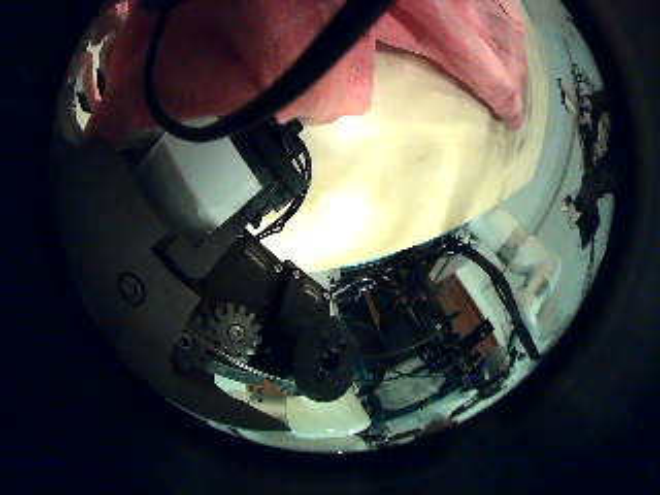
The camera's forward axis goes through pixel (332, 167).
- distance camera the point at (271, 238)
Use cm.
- 15.4 cm
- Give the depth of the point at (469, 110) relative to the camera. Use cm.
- 13.1 cm
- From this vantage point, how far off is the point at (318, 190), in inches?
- 5.5 in
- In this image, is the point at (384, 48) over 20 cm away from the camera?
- No
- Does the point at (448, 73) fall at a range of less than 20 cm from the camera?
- Yes
